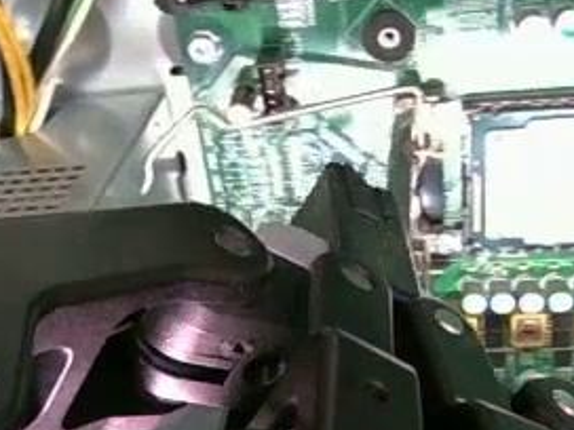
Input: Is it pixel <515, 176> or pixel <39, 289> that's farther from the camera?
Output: pixel <515, 176>
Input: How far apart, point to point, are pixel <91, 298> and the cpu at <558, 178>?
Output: 140 millimetres
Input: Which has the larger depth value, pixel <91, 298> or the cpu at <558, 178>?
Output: the cpu at <558, 178>
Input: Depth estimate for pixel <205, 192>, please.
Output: 232 millimetres
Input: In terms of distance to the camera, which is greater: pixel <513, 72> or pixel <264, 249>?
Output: pixel <513, 72>
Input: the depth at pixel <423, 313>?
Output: 126 millimetres
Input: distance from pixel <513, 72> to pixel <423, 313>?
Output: 90 millimetres
